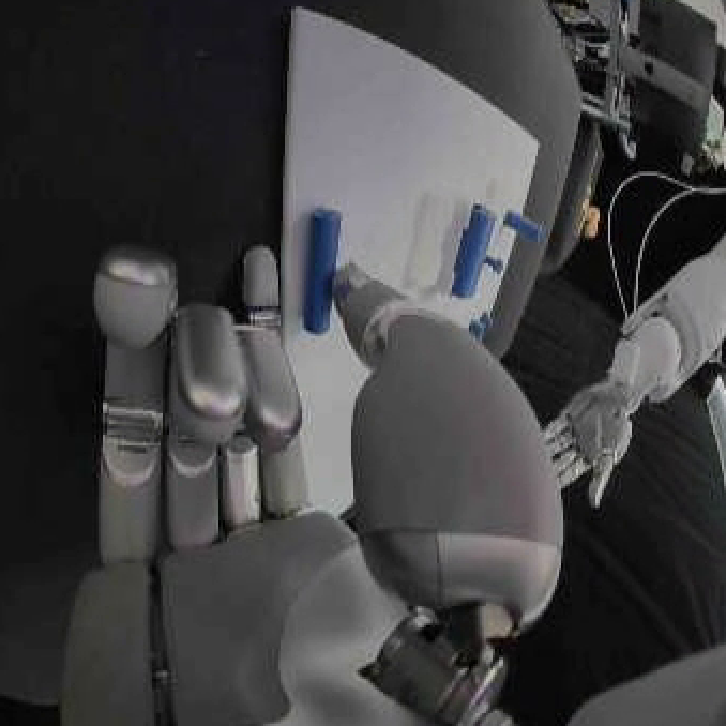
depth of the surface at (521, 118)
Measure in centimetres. 27.2cm
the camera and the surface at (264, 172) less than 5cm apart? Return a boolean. false
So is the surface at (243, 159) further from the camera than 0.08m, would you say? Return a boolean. true
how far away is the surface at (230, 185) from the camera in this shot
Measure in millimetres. 105mm
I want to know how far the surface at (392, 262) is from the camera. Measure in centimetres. 19.9cm
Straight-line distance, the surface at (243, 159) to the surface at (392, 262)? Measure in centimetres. 12.0cm
